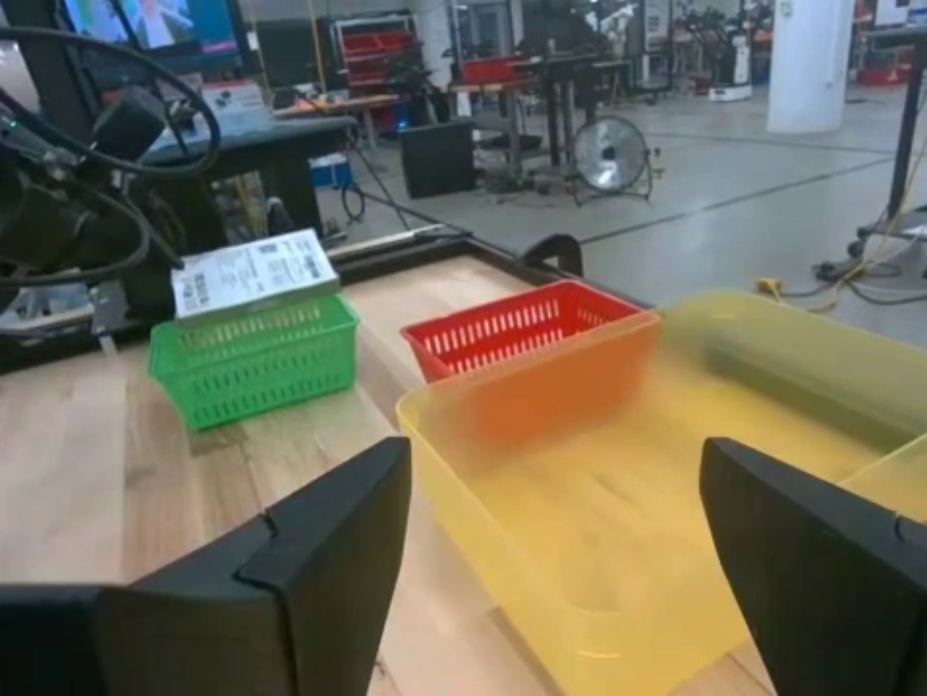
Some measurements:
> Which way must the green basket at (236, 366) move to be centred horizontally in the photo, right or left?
right
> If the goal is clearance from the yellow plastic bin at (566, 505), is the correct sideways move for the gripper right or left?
left
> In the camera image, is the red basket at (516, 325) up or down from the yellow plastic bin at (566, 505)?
up
